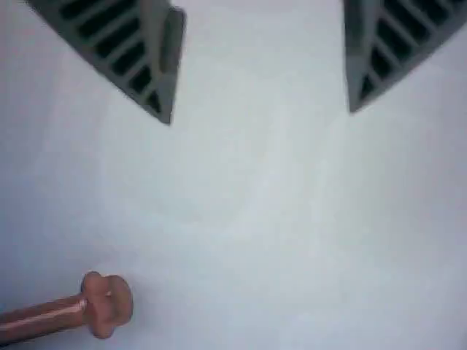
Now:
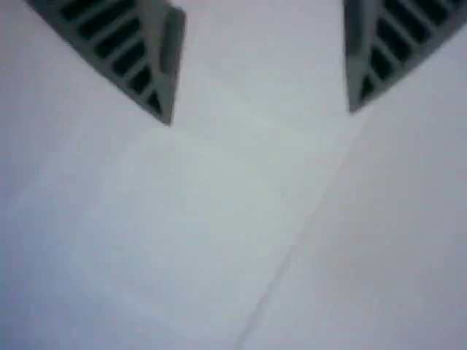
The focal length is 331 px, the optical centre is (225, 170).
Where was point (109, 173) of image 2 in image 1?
[36, 232]
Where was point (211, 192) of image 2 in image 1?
[134, 218]
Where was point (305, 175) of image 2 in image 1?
[214, 173]
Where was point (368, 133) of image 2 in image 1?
[257, 117]
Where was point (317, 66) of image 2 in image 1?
[193, 73]
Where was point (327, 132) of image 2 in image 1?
[221, 128]
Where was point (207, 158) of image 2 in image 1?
[121, 188]
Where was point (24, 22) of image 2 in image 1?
out of view
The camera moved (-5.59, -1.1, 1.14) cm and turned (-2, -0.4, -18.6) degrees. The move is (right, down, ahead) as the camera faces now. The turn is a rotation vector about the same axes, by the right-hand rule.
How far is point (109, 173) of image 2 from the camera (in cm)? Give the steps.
Same point in image 1: (36, 232)
Lens distortion: small
Without the rotation = (36, 232) rotated by (2, 0.4, 18.6) degrees = (32, 158)
Shift in x = 32 - 109 = -77 px
Pixels from centre = 32 - 225 = -193 px
Depth = (focal length * move right - pixels from centre * move ahead) / shift = (331 * (-5.59) - (-193) * 1.14) / (-77) = (-1850.29 - (-220.02)) / (-77) = -1630.27 / (-77) = 21.2 cm
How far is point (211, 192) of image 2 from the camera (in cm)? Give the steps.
Same point in image 1: (134, 218)
Lens distortion: small
Without the rotation = (134, 218) rotated by (2, 0.4, 18.6) degrees = (128, 175)
Shift in x = 128 - 211 = -83 px
Pixels from centre = 128 - 225 = -97 px
Depth = (focal length * move right - pixels from centre * move ahead) / shift = (331 * (-5.59) - (-97) * 1.14) / (-83) = (-1850.29 - (-110.58)) / (-83) = -1739.71 / (-83) = 21.0 cm
